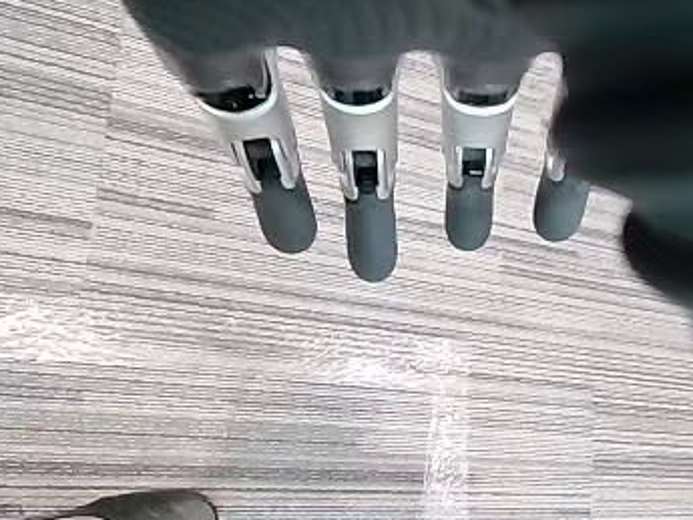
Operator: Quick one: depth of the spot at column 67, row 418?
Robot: 51.2 centimeters
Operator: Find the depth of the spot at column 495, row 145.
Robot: 15.8 centimeters
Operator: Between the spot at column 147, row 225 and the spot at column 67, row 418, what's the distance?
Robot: 17.2 centimeters
